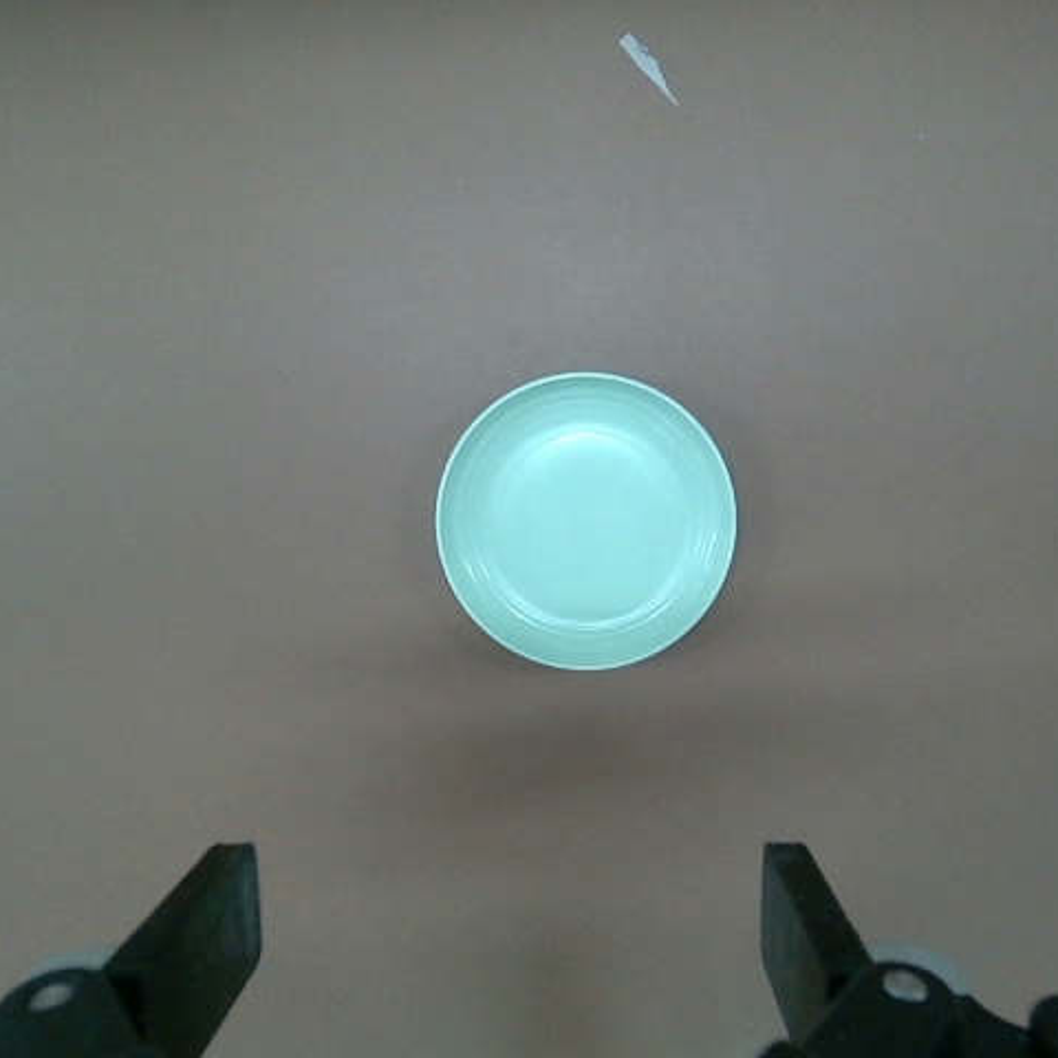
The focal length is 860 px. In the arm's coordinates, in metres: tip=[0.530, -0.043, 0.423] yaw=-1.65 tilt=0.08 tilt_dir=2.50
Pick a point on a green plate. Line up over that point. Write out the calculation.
Green plate: at (587, 501)
Going straight down, the gripper lands at: (579, 530)
Gap right in the picture ≈ 0.005 m
Gap up in the picture ≈ 0.020 m
Picture right, in the arm's axes = (cos(yaw), sin(yaw)) = (cos(-1.65), sin(-1.65)) = (-0.079, -0.997)
Picture up, in the arm's axes = (-sin(yaw), cos(yaw)) = (0.997, -0.079)
Move = gap right × picture right + gap up × picture up = 0.005 × (-0.079, -0.997) + 0.020 × (0.997, -0.079) = (0.020, -0.007) m
New position = tip + move = (0.530, -0.043) + (0.020, -0.007) = (0.550, -0.050) m
Distance to move = √(0.020² + (-0.007)²) = 0.021 m
Lined up already (within 0.02 m)? 0.021 ≥ 0.02, so no
